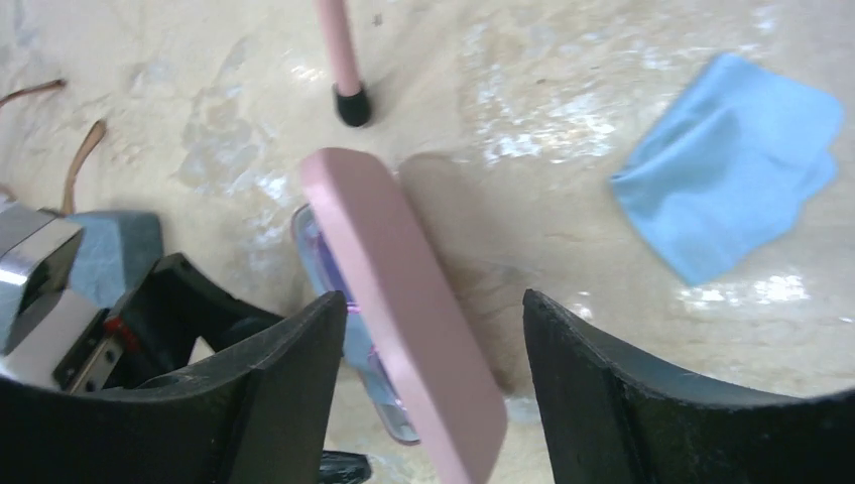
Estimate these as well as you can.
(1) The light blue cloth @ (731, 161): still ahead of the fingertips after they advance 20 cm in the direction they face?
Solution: no
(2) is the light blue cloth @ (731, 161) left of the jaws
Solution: no
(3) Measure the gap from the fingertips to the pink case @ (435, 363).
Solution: 1.9 in
